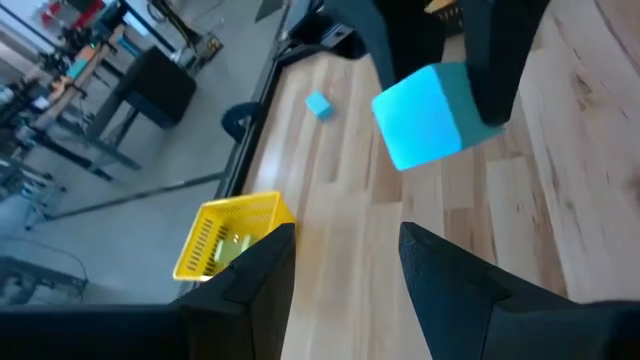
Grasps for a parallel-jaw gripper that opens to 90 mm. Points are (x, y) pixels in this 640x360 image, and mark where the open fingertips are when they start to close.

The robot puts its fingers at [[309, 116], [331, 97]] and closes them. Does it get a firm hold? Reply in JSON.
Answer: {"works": true}

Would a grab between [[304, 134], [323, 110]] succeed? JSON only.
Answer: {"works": false, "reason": "finger_hits_object"}

